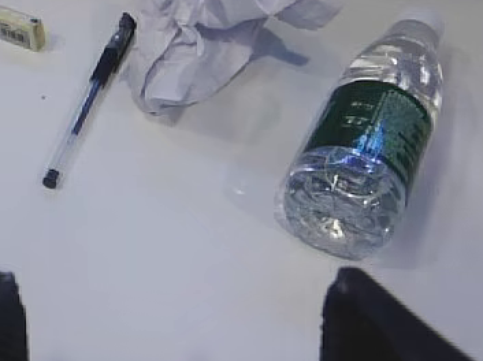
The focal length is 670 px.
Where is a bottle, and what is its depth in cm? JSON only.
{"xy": [366, 137], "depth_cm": 34.3}
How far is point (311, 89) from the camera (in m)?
0.444
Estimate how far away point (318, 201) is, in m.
0.340
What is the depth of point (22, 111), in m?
0.425
